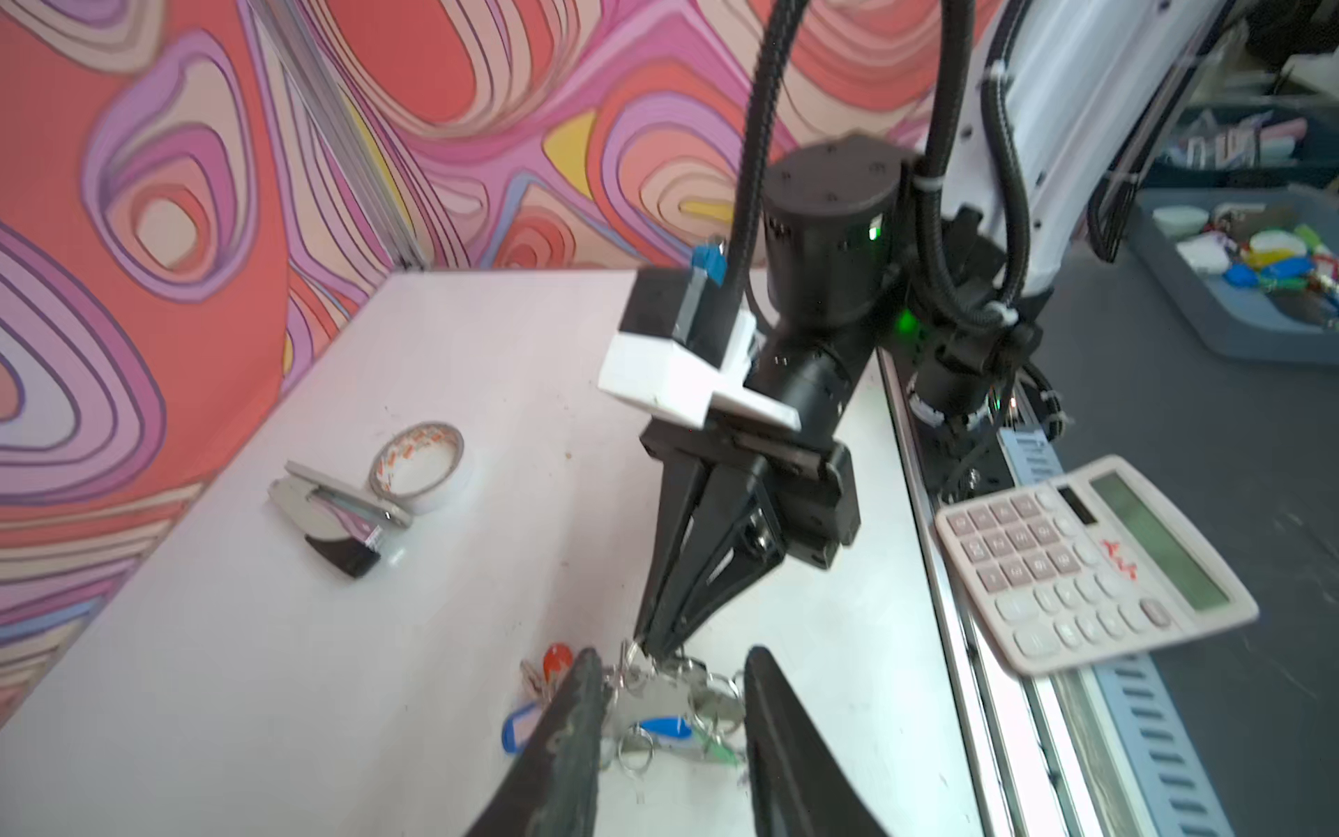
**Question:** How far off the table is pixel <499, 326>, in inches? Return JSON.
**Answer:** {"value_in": 0.0}

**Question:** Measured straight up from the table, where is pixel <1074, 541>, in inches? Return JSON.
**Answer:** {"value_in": 1.0}

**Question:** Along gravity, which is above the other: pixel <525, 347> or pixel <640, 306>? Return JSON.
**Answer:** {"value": "pixel <640, 306>"}

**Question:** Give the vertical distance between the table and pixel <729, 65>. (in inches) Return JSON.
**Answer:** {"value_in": 8.3}

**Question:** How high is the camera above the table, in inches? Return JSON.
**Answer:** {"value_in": 14.4}

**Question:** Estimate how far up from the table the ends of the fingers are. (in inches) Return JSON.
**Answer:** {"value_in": 10.4}

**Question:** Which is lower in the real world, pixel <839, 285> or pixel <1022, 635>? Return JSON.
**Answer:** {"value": "pixel <1022, 635>"}

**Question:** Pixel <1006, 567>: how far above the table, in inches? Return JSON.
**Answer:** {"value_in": 0.7}

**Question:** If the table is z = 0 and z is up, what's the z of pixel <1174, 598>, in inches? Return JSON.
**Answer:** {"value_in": 1.3}

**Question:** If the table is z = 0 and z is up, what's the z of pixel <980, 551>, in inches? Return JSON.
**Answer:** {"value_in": 0.7}

